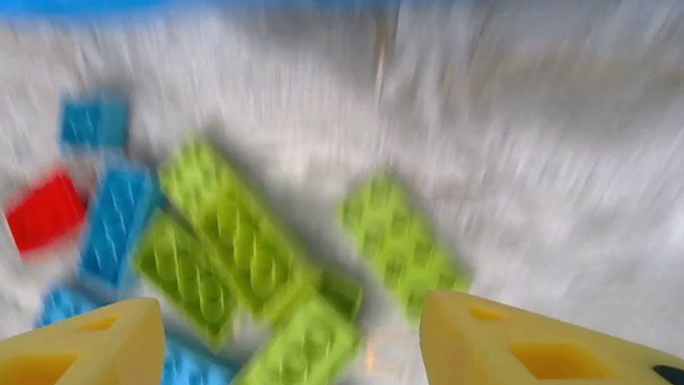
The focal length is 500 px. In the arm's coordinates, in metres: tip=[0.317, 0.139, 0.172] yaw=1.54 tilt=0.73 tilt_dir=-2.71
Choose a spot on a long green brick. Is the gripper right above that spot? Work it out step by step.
Long green brick: pixel (297, 370)
Going straight down, the gripper lands at: (406, 263)
Gap right in the image: about -0.049 m
Gap up in the image: about -0.045 m
Image right, in the arm's axes = (cos(yaw), sin(yaw)) = (cos(1.54), sin(1.54)) = (0.031, 1.000)
Image up, in the arm's axes = (-sin(yaw), cos(yaw)) = (-1.000, 0.031)
Move = gap right * image right + gap up * image up = -0.049 * (0.031, 1.000) + (-0.045) * (-1.000, 0.031) = (0.043, -0.050) m
Target = tip + move = (0.317, 0.139) + (0.043, -0.050) = (0.360, 0.089) m
Length of the move = sqrt(0.043^2 + (-0.050)^2) = 0.066 m
Lined up (within 0.02 m)? 0.066 >= 0.02, so no
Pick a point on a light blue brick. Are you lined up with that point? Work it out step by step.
Light blue brick: pixel (126, 199)
Going straight down, the gripper lands at: (406, 263)
Gap right in the image: about -0.142 m
Gap up in the image: about 0.034 m
Image right, in the arm's axes = (cos(yaw), sin(yaw)) = (cos(1.54), sin(1.54)) = (0.031, 1.000)
Image up, in the arm's axes = (-sin(yaw), cos(yaw)) = (-1.000, 0.031)
Move = gap right * image right + gap up * image up = -0.142 * (0.031, 1.000) + 0.034 * (-1.000, 0.031) = (-0.038, -0.141) m
Target = tip + move = (0.317, 0.139) + (-0.038, -0.141) = (0.279, -0.002) m
Length of the move = sqrt((-0.038)^2 + (-0.141)^2) = 0.146 m
Lined up (within 0.02 m)? 0.146 >= 0.02, so no
